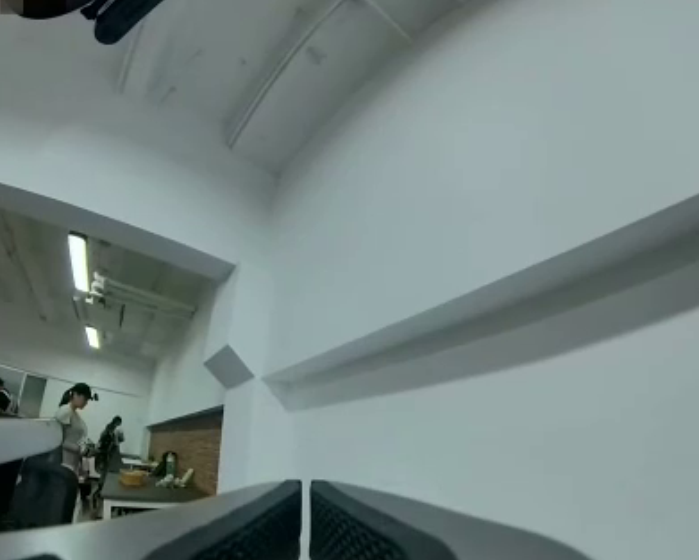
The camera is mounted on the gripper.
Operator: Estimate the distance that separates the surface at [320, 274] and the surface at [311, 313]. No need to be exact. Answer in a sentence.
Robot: The surface at [311, 313] lies at a distance from the surface at [320, 274] of about 0.2m.
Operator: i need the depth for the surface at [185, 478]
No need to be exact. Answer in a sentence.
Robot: In this image, the depth of the surface at [185, 478] is roughly 1.8m.
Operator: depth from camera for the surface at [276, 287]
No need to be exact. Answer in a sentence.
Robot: Along the camera's viewing axis, the surface at [276, 287] is 1.4m out.
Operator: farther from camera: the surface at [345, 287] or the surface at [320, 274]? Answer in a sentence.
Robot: Between the surface at [345, 287] and the surface at [320, 274], the one lying at greater depth is the surface at [320, 274].
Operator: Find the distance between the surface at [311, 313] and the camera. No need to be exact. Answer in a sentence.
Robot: The surface at [311, 313] lies at roughly 1.1m from the camera.
